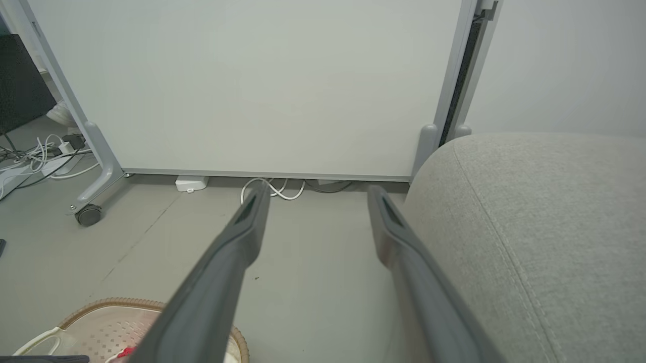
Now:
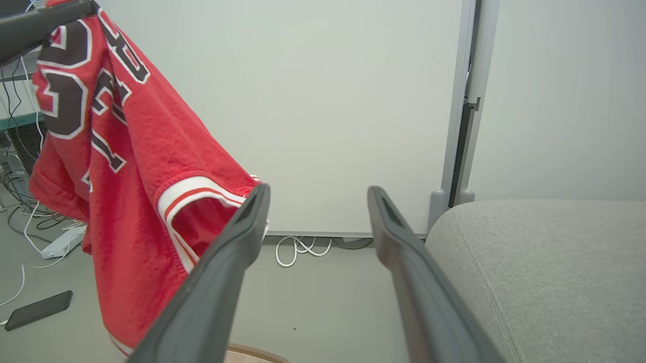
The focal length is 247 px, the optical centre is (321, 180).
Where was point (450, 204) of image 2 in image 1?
[442, 142]
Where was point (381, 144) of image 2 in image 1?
[365, 62]
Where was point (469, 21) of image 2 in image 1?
out of view
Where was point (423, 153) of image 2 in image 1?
[416, 76]
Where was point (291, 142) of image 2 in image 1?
[250, 56]
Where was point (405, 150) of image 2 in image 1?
[395, 72]
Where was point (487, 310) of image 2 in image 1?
[502, 279]
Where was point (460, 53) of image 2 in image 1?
out of view
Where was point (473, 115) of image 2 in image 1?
[485, 27]
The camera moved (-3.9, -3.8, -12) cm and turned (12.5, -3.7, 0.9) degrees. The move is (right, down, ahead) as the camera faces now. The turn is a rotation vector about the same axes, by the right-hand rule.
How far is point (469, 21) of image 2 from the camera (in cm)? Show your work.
Same point in image 1: out of view, so can't triangulate
Estimated depth ≈ 54.7 cm
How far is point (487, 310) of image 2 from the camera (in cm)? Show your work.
Same point in image 1: (502, 279)
Lens distortion: small
Corrected for the turn = (502, 279) rotated by (-12.5, 3.7, -0.9) degrees = (556, 353)
Parallax in x = 556 - 487 = 69 px
Pixels from centre = 556 - 321 = 235 px
Depth = (focal length · move right - pixels from centre · move ahead) / parallax = (247 · (-3.9) - 235 · (-12)) / 69 = (-963.3 - (-2820)) / 69 = 1856.7 / 69 = 26.9 cm
